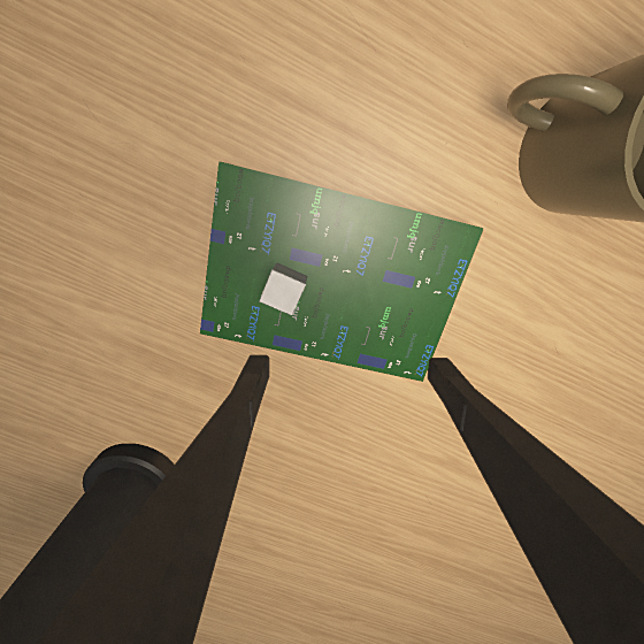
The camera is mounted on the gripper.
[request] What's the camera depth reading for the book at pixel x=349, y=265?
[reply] 24.1 cm.
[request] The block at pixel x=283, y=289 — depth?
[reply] 22.3 cm.
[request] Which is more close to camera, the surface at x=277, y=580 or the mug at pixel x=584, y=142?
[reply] The mug at pixel x=584, y=142.
